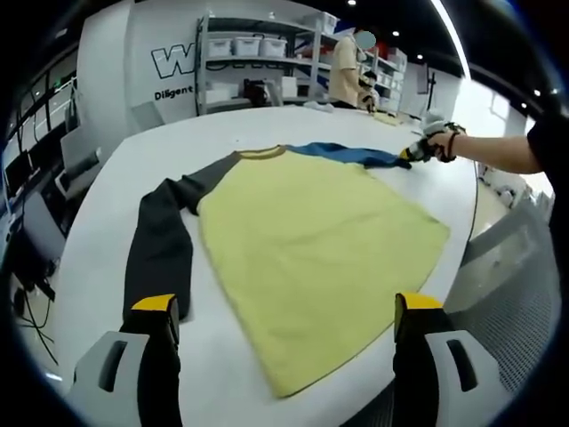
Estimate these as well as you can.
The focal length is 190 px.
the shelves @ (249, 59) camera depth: 157.0 cm.
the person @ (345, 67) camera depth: 120.3 cm.
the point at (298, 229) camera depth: 24.5 cm.
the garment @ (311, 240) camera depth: 23.0 cm.
